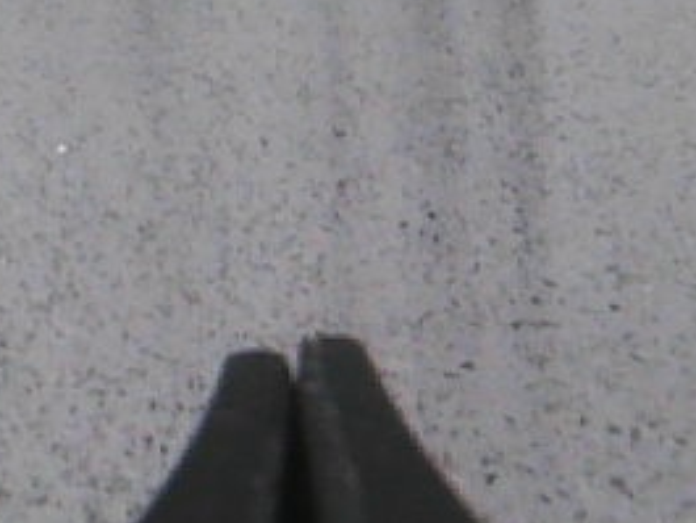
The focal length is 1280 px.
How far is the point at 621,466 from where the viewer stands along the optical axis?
23.1 cm

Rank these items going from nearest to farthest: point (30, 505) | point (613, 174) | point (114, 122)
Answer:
point (30, 505), point (613, 174), point (114, 122)

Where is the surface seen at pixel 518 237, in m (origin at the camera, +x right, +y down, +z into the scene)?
(0.038, -0.005, 0.293)

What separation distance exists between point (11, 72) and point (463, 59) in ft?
0.466

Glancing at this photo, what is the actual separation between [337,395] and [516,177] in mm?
218

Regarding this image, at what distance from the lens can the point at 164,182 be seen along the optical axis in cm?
32.9

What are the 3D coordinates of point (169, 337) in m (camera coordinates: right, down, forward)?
(-0.038, 0.016, 0.274)

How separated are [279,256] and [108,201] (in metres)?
0.055

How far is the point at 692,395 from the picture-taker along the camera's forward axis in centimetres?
24.4

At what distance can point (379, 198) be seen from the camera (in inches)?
12.30

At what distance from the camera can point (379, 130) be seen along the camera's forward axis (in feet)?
1.123

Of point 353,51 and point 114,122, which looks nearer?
point 114,122

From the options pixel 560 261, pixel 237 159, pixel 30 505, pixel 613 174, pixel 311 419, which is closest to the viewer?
pixel 311 419

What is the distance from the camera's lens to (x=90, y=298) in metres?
0.289

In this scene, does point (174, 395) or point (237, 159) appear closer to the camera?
point (174, 395)

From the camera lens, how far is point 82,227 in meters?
0.314

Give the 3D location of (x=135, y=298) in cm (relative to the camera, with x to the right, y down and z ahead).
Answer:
(-4.7, 0.8, 28.7)

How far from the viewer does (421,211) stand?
305 mm

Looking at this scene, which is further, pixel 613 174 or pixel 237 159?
pixel 237 159

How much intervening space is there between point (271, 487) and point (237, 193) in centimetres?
23.4

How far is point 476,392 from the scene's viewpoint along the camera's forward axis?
250 mm

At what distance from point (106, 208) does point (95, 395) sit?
7.2 centimetres

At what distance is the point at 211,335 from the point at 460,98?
0.117 metres
